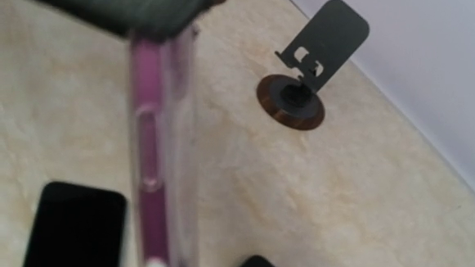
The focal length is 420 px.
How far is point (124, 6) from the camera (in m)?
0.09
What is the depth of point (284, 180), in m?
0.43
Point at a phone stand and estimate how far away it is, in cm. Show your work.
Position in the image: (337, 30)
Edges: (279, 122), (343, 2)
Apparent span = sqrt((343 - 279)^2 + (122 - 2)^2) = 136 px
Real span ≈ 15.8 cm
Depth = focal length * real span / apparent span = 420 * 15.8 / 136 = 48.8 cm
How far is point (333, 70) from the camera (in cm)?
46.0
